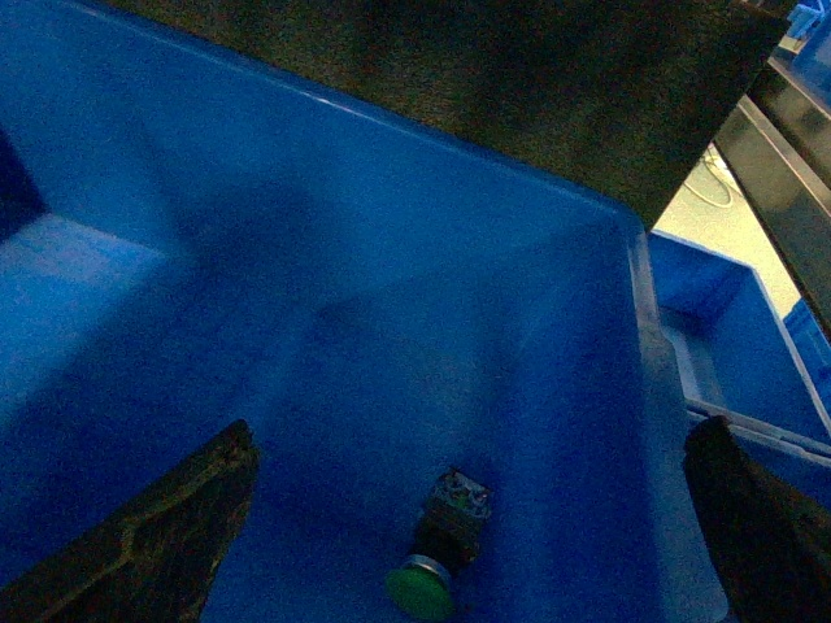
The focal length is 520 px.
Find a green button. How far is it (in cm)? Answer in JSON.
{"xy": [440, 552], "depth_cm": 27.2}
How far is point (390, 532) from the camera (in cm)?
29.8
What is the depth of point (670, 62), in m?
0.26
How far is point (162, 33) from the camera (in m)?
0.29
